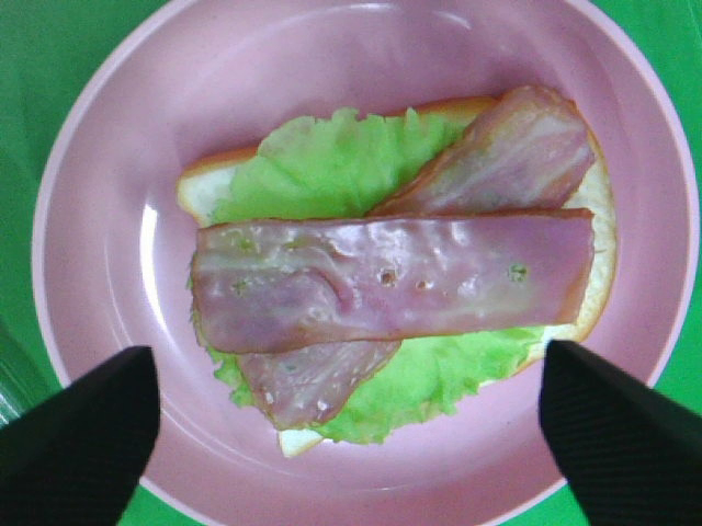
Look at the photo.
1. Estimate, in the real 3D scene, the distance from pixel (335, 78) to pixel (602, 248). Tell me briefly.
The distance from pixel (335, 78) to pixel (602, 248) is 105 millimetres.
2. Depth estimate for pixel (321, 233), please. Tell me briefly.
The scene depth at pixel (321, 233) is 163 millimetres.
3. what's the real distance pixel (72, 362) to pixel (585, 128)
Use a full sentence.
The actual distance between pixel (72, 362) and pixel (585, 128) is close to 175 millimetres.
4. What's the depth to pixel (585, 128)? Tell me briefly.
The camera is separated from pixel (585, 128) by 165 millimetres.
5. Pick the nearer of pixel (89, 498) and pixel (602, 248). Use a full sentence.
Out of pixel (89, 498) and pixel (602, 248), closest to the camera is pixel (89, 498).
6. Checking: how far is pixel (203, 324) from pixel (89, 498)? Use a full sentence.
A straight line from pixel (203, 324) to pixel (89, 498) would be 79 millimetres long.
